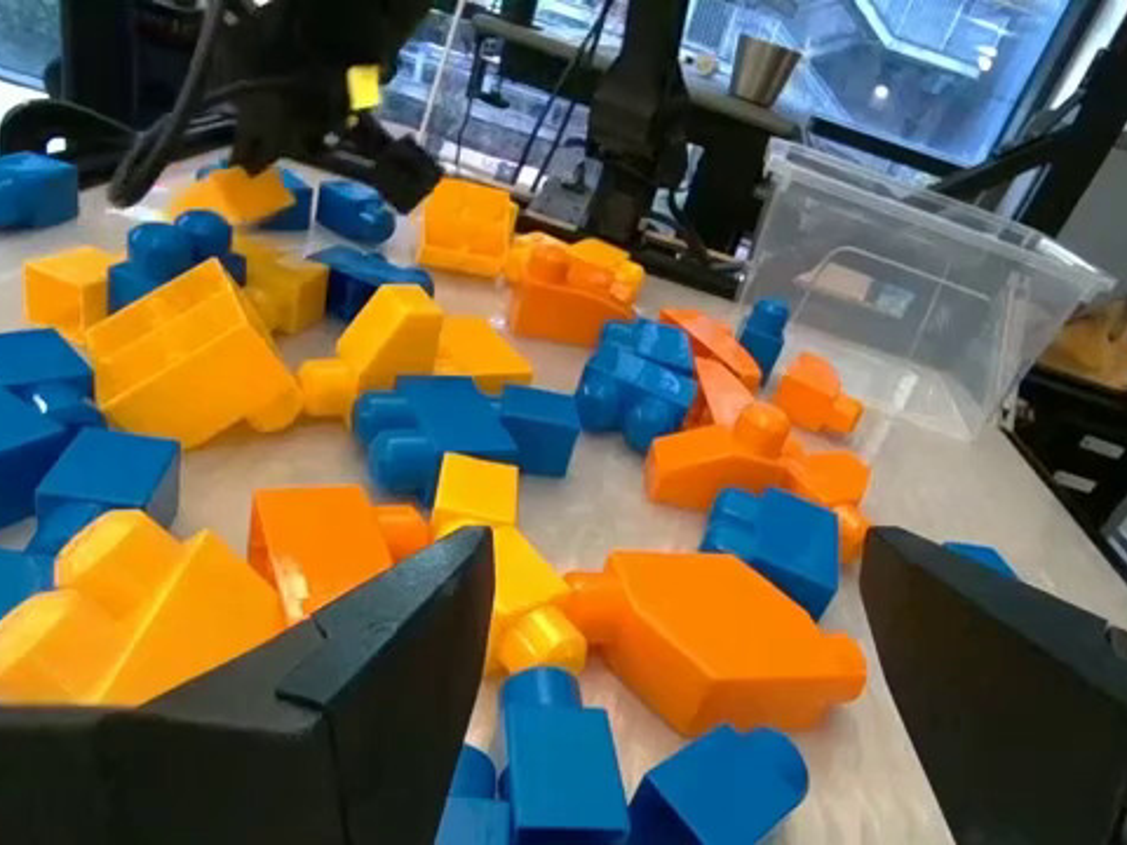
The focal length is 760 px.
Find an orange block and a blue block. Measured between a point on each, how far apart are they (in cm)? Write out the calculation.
Orange block: pixel (721, 656), depth ≈ 26.5 cm
Blue block: pixel (775, 529), depth ≈ 34.5 cm
Gap across the image ≈ 5.1 cm
Depth gap = 34.5 − 26.5 = 8.0 cm
Total distance = √(gap across the image² + depth gap²) = √(5.1² + 8.0²) = 9.5 cm
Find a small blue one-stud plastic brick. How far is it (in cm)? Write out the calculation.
Position in the image: (24, 184)
Edge pixels: (21, 153), (21, 228)
Size in the image = 228 − 153 = 75 px
Real size ≈ 4.5 cm
Depth = focal length × real size / size in the image = 760 × 4.5 / 75 = 45.6 cm
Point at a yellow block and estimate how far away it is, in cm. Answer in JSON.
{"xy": [158, 609], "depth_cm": 19.3}
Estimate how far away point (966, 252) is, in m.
0.54
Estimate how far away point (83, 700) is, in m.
0.17
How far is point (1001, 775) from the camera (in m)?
0.07
